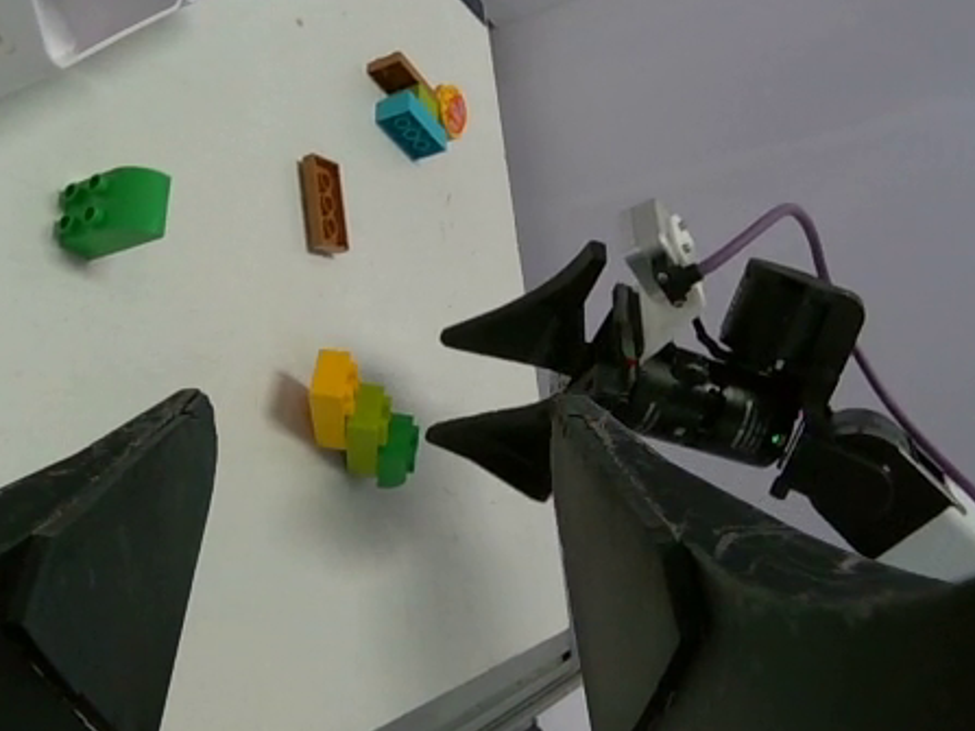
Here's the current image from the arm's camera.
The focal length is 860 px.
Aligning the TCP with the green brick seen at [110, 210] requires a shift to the left.
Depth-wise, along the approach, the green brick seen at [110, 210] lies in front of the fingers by 7.7 in.
